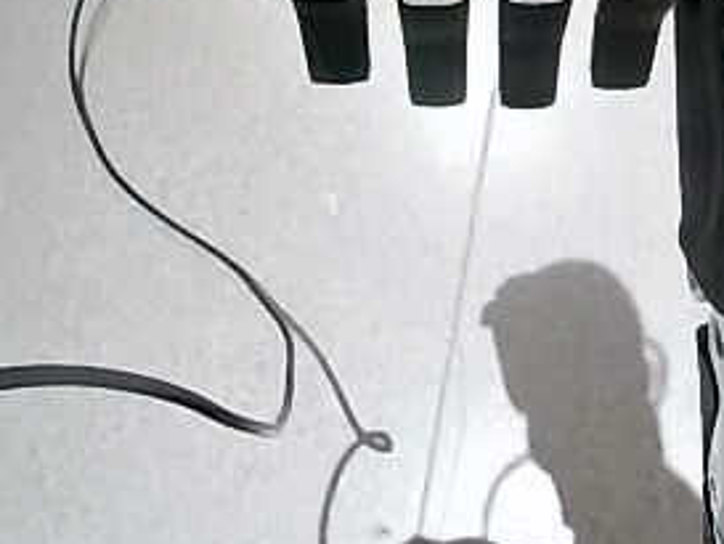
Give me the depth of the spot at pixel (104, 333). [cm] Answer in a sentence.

Looking through the camera, the spot at pixel (104, 333) is about 56.1 cm away.

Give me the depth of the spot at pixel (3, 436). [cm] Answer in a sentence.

Looking through the camera, the spot at pixel (3, 436) is about 55.6 cm away.

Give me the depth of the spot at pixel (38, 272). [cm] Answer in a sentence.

Looking through the camera, the spot at pixel (38, 272) is about 58.6 cm away.

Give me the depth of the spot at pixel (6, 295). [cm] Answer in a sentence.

Looking through the camera, the spot at pixel (6, 295) is about 58.5 cm away.

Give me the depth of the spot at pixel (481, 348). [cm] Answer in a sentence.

Looking through the camera, the spot at pixel (481, 348) is about 50.2 cm away.

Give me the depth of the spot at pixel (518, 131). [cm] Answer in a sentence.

Looking through the camera, the spot at pixel (518, 131) is about 53.6 cm away.

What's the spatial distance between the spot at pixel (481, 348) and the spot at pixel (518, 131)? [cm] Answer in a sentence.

Measured in 3D, the distance from the spot at pixel (481, 348) to the spot at pixel (518, 131) is 14.2 cm.

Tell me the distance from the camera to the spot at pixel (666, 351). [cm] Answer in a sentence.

The spot at pixel (666, 351) has a depth from the camera of 47.5 cm.

